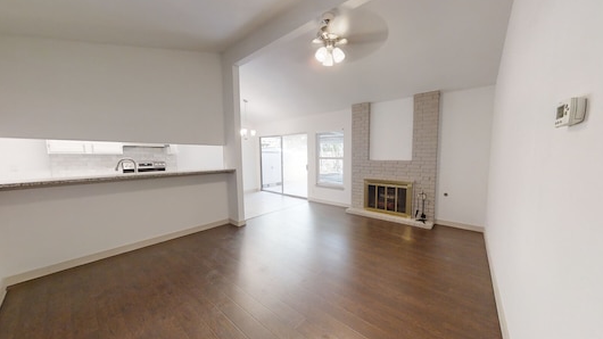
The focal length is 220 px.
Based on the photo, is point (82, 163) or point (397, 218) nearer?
point (397, 218)

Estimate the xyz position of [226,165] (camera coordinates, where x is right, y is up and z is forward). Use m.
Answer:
(-1.32, 0.07, 4.36)

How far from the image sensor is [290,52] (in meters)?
3.70

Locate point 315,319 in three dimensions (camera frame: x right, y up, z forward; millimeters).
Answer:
(144, -1238, 1837)

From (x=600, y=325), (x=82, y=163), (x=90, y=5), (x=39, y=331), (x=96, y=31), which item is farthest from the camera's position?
(x=82, y=163)

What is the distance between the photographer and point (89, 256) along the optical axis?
3.11m

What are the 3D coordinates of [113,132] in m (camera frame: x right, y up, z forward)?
(-2.43, 0.49, 3.28)

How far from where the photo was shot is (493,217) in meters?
2.42

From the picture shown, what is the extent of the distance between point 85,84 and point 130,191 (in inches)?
55.6

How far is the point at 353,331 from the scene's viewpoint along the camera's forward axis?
1669mm

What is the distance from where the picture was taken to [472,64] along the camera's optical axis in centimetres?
295

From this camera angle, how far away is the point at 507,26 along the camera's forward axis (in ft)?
7.21

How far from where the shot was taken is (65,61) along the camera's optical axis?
9.78 feet

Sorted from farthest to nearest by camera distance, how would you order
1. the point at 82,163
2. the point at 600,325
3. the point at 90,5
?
the point at 82,163
the point at 90,5
the point at 600,325

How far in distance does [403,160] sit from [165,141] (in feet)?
13.7

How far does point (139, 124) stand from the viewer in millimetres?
3448

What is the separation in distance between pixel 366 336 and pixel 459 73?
372 centimetres

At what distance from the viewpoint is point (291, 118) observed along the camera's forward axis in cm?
654

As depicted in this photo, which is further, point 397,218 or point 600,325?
point 397,218

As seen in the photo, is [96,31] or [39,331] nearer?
[39,331]

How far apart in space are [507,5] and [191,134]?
14.4ft

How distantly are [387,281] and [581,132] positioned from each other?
81.2 inches

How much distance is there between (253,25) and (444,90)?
3282 millimetres
